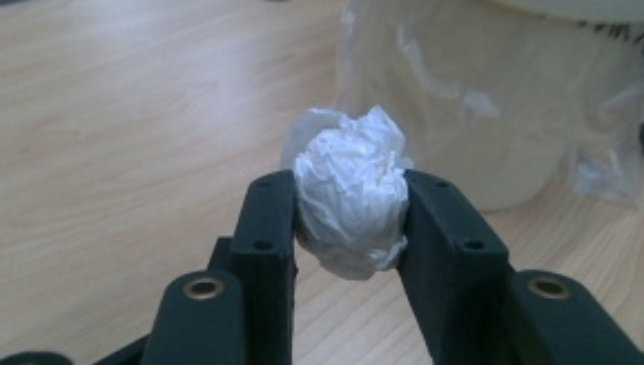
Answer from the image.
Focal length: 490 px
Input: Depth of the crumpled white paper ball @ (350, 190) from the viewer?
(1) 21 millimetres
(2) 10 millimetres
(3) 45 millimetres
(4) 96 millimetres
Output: 4
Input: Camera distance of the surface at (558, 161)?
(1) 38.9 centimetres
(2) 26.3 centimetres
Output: 2
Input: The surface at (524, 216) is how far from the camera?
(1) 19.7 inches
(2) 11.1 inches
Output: 2
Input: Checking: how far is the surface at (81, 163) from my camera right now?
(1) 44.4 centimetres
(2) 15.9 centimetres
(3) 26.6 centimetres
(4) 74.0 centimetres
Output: 3
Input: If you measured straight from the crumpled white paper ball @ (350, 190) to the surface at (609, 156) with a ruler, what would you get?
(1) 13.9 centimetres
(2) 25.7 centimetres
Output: 2
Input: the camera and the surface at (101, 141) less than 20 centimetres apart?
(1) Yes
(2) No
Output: 2
